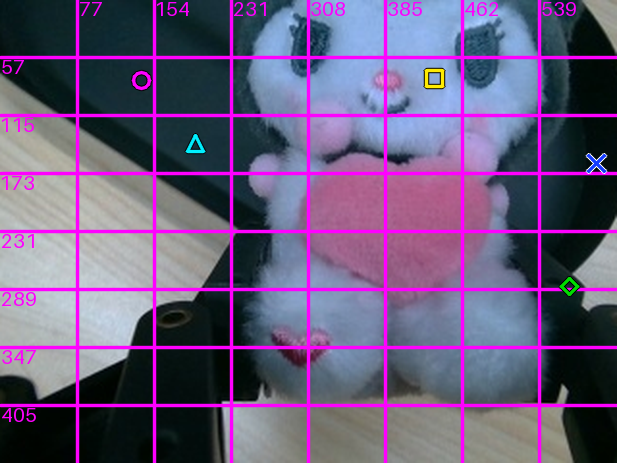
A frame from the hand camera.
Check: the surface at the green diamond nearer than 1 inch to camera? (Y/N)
N
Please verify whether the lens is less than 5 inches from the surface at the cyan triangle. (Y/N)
N
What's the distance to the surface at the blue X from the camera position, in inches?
6.7
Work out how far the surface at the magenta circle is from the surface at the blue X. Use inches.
8.0
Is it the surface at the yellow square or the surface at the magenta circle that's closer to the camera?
surface at the yellow square
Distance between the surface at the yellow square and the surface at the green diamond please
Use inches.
1.7
